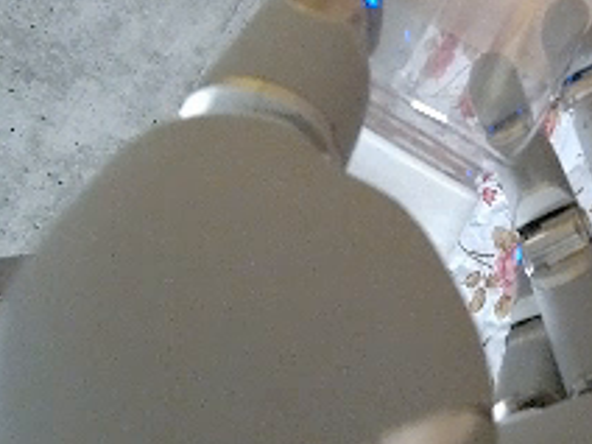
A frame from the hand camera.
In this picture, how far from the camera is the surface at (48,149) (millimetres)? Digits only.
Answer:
773
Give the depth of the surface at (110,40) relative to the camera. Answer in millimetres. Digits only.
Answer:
742
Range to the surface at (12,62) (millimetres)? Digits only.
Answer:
721
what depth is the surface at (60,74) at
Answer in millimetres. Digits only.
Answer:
741
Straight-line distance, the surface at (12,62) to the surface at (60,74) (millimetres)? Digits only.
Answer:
39
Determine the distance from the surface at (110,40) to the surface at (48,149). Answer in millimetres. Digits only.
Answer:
127
